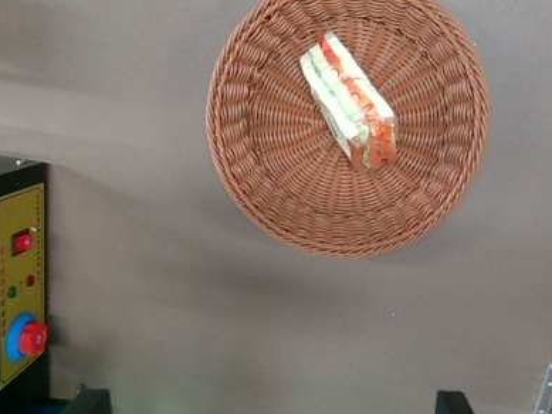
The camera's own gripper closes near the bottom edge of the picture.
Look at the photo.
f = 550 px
What's the horizontal offset of the sandwich seen at 348,101 from the tool tip in this view?
4.2 cm to the right
Along the gripper's pointing direction, would the sandwich seen at 348,101 lie beyond a 80 cm advance? Reply YES or NO.
NO
